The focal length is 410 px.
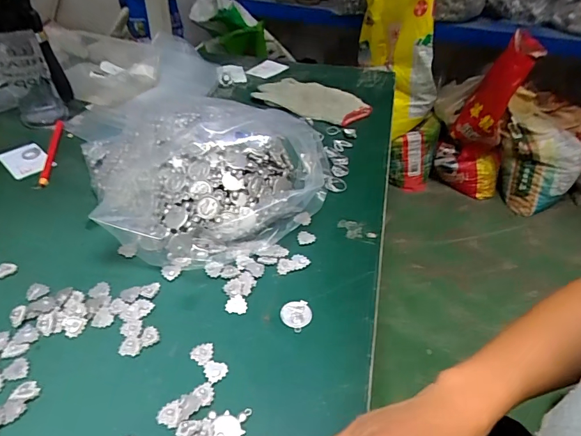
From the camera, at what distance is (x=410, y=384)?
1.117 meters

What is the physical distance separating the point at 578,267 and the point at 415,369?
83.8cm

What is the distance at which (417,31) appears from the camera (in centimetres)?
148.3

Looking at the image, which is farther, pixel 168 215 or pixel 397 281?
pixel 397 281

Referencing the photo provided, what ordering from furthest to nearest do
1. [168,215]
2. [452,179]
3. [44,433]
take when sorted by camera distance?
[452,179], [168,215], [44,433]

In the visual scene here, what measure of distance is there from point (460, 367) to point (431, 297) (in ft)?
3.623

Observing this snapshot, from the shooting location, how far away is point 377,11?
142.9 cm

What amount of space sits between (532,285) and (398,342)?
59.3 centimetres

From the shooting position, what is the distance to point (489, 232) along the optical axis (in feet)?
5.403

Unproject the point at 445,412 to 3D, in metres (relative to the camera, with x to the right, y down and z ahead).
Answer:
(0.111, 0.140, 0.293)

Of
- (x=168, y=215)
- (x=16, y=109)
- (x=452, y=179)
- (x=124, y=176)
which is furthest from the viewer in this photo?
(x=452, y=179)

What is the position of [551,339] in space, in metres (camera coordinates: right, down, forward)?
(0.216, 0.101, 0.343)

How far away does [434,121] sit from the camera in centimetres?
174.1

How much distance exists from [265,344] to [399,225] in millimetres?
1344

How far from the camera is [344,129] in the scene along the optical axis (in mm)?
653

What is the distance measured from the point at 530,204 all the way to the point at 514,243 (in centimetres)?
19.0

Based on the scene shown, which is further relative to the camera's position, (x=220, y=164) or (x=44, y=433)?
(x=220, y=164)

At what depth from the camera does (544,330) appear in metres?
0.350

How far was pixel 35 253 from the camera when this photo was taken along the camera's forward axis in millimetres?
439

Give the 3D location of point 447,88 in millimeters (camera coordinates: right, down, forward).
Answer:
(628, -515, 1703)

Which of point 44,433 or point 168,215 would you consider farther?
point 168,215

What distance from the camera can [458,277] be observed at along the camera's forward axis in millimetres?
1458

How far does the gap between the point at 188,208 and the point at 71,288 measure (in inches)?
5.48
